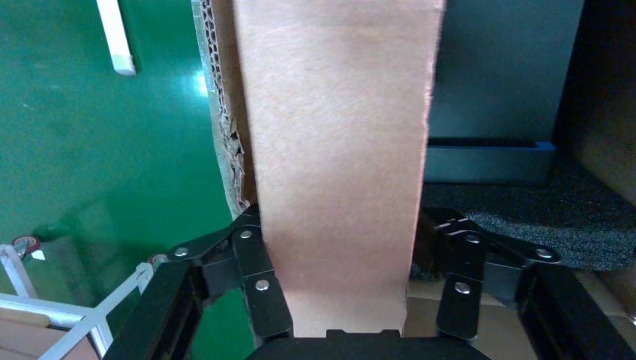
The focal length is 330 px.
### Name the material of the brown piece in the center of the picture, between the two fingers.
cardboard

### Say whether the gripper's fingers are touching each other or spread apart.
spread apart

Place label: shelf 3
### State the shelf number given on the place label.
shelf 3

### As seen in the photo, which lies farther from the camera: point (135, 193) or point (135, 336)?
point (135, 193)

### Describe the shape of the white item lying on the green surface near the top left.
It is a thin, straight strip with a slightly rounded end.

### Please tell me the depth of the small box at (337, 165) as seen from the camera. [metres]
0.108

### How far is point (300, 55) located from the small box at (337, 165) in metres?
0.036

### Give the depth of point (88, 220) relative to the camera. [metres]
1.128

